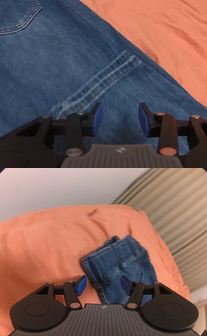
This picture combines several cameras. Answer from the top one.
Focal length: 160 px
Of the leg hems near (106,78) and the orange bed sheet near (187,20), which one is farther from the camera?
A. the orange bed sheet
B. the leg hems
A

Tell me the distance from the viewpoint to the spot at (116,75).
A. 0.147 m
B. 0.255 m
B

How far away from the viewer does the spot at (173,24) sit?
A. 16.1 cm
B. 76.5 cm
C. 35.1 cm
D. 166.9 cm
C

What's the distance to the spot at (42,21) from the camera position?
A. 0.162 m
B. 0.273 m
B

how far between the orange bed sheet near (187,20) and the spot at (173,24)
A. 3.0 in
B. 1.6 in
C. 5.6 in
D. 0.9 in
A

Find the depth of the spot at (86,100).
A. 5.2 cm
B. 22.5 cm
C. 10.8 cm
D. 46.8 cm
B

